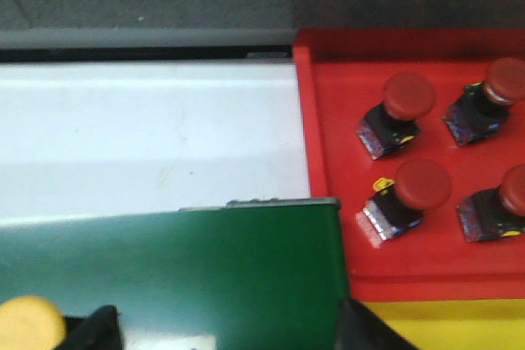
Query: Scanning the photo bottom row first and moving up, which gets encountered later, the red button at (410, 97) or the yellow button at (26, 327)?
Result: the red button
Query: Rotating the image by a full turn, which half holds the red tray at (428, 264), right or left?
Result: right
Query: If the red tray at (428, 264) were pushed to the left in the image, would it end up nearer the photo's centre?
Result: yes
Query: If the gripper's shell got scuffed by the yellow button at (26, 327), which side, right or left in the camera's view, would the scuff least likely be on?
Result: right
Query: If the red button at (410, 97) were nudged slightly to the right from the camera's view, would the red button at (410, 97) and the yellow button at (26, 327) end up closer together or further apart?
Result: further apart
